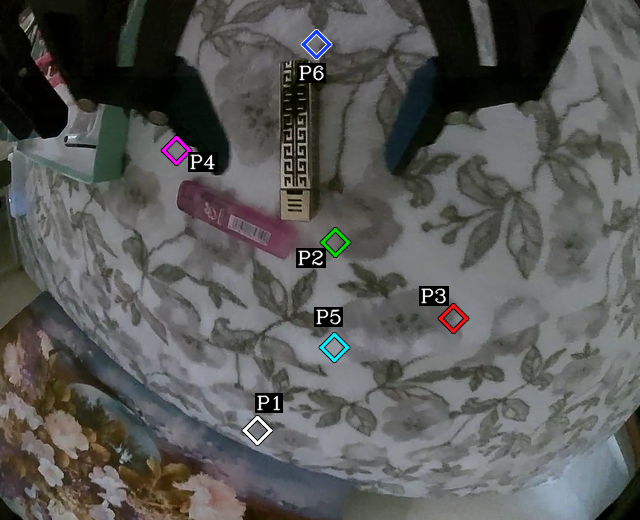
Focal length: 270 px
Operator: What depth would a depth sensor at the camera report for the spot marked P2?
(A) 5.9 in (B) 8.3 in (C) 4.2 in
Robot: (A) 5.9 in
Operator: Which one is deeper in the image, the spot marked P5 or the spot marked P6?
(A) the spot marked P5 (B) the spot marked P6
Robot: (A) the spot marked P5
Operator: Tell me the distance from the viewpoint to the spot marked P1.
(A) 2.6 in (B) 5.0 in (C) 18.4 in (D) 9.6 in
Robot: (D) 9.6 in
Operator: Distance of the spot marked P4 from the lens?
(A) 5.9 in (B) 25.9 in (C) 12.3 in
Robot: (A) 5.9 in
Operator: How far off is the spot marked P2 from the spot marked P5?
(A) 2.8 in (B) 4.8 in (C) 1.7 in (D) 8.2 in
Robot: (A) 2.8 in
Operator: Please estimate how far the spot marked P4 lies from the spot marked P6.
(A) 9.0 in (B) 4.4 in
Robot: (B) 4.4 in
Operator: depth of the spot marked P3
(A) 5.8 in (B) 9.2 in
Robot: (A) 5.8 in
